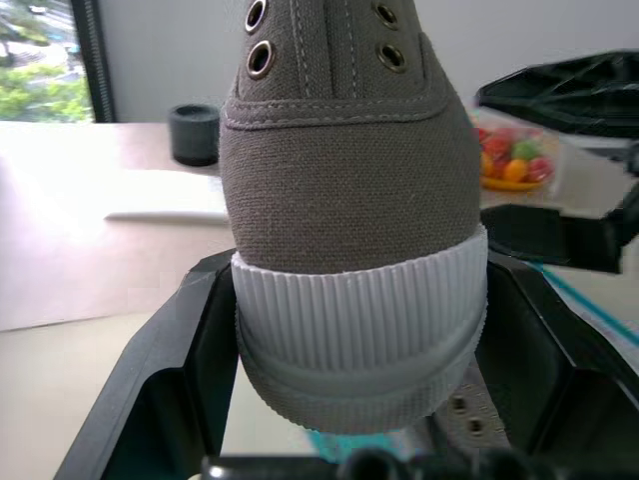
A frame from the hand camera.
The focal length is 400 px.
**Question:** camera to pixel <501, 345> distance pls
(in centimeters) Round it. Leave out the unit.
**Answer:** 8

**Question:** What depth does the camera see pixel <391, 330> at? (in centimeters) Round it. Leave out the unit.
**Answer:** 7

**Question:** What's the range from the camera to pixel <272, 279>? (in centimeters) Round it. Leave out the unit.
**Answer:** 7

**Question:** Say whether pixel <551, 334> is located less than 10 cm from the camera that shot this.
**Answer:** yep

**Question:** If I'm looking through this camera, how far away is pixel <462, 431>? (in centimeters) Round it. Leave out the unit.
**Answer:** 16

